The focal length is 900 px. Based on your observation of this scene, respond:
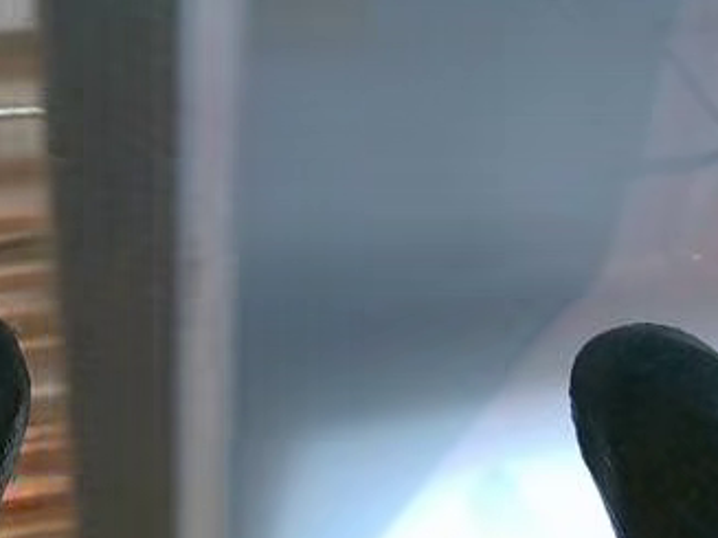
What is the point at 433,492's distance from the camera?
0.355 m

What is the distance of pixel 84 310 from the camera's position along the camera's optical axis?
17.1 centimetres

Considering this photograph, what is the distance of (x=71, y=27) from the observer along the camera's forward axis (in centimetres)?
14.5

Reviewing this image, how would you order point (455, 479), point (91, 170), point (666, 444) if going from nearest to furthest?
point (666, 444) → point (91, 170) → point (455, 479)

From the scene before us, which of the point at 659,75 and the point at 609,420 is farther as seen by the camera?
the point at 659,75

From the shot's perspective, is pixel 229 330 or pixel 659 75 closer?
pixel 229 330

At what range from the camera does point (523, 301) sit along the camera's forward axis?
486mm

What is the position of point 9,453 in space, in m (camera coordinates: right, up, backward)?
(-0.038, -0.020, -0.095)

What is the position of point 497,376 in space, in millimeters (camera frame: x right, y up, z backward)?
(62, -50, -427)

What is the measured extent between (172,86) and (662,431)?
100mm

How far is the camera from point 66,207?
16.0 cm

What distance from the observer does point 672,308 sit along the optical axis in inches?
19.55

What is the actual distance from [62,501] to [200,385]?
4.4 cm

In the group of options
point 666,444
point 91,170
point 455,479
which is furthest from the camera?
point 455,479

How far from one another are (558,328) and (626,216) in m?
0.081

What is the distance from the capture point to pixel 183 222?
0.169 m

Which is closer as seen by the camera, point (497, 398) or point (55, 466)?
point (55, 466)

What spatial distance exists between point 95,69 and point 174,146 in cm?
1.9

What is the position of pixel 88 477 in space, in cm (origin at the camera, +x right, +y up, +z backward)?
(-5.9, -4.6, -19.1)

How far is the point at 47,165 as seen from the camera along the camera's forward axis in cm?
15.4

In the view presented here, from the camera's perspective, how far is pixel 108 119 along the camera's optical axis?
0.512 ft

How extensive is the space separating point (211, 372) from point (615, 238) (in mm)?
362
